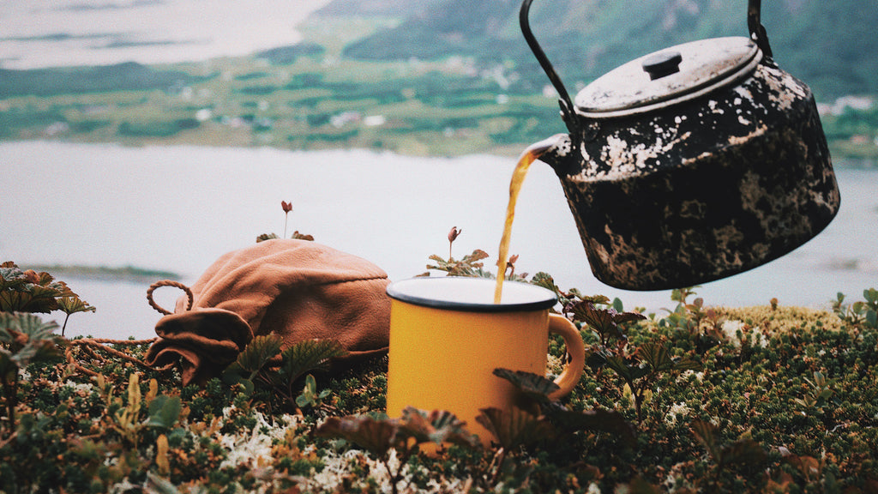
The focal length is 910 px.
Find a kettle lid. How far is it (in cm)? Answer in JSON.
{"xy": [669, 76], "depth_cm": 44.1}
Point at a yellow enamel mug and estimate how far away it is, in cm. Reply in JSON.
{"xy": [470, 346], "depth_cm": 45.6}
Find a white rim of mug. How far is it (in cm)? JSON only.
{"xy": [472, 306], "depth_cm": 45.0}
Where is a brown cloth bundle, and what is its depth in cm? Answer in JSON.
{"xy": [274, 306], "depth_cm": 58.8}
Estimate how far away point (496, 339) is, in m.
0.457
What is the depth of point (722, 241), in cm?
42.7
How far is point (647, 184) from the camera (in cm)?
42.8
